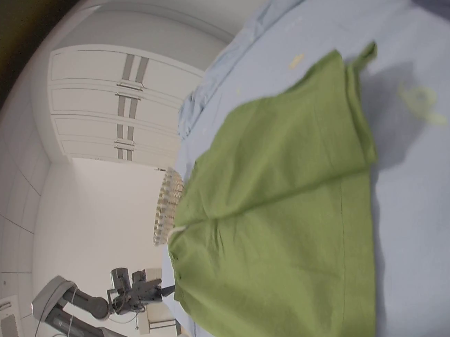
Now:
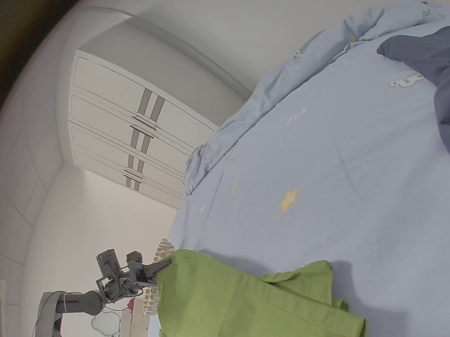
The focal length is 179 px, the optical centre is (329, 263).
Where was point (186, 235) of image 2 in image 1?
[189, 162]
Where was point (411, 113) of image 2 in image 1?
out of view
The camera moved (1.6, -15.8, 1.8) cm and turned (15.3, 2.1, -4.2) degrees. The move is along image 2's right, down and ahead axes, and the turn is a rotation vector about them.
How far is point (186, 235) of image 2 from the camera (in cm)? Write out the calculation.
In image 1: (189, 162)
Lens distortion: too large to triangulate
Depth: about 52.7 cm
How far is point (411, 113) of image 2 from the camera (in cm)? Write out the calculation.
In image 1: out of view, so can't triangulate
Depth: about 14.6 cm
